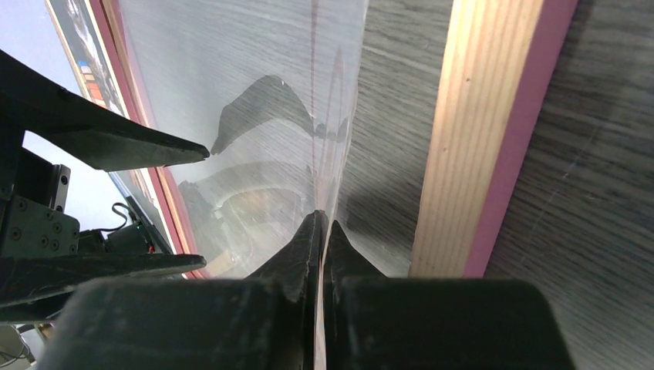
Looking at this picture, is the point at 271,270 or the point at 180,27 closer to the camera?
the point at 271,270

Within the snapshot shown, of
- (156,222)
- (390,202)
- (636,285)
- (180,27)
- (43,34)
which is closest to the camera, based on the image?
(636,285)

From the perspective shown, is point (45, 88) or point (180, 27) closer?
point (45, 88)

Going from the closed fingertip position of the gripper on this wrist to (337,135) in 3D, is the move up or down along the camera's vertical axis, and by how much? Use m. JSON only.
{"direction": "up", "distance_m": 0.037}

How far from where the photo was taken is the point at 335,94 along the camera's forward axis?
12.2 centimetres

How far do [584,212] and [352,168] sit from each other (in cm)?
7.5

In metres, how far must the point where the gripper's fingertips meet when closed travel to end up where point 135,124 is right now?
0.131

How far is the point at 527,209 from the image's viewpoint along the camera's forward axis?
87 mm

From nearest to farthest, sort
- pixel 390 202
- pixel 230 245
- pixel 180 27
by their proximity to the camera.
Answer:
pixel 390 202 → pixel 180 27 → pixel 230 245

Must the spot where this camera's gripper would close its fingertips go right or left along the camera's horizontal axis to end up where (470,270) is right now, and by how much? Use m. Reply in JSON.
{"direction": "right", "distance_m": 0.046}

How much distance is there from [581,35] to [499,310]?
64 millimetres

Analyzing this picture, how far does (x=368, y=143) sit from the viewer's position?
120 mm

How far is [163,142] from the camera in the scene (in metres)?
0.202

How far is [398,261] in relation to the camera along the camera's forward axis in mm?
133

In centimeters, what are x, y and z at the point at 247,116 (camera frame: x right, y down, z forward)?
(-4.4, -3.8, 17.8)

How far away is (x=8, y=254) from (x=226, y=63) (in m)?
0.140

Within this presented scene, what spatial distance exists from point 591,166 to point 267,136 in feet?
0.442

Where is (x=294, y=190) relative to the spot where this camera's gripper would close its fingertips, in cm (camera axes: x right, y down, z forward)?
(-1.4, -1.5, 2.1)

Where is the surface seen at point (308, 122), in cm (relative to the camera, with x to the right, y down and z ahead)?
(-0.8, -2.7, 14.0)

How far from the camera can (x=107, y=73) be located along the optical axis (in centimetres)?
37.2

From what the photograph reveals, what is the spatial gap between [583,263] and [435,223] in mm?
38

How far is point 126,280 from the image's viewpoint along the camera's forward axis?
0.034 m

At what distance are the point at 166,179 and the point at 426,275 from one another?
336mm

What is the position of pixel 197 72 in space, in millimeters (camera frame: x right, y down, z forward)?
(-80, -70, 203)

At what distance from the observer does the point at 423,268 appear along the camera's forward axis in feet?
0.375

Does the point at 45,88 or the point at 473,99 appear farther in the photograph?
the point at 45,88

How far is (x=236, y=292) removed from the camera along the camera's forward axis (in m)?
0.033
